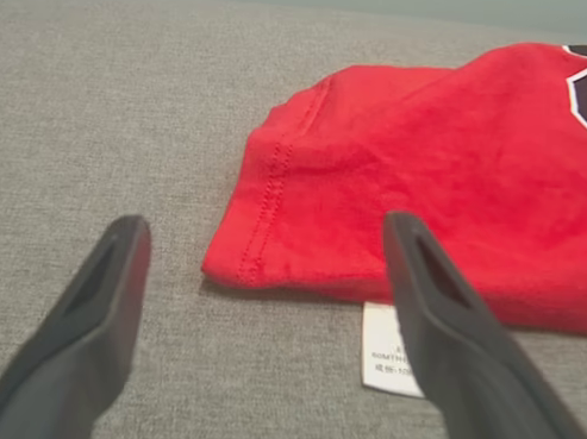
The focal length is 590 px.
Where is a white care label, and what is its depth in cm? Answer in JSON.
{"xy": [385, 361], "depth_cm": 18.7}
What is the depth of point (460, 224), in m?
0.224
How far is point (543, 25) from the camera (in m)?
0.759
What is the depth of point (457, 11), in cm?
74.7
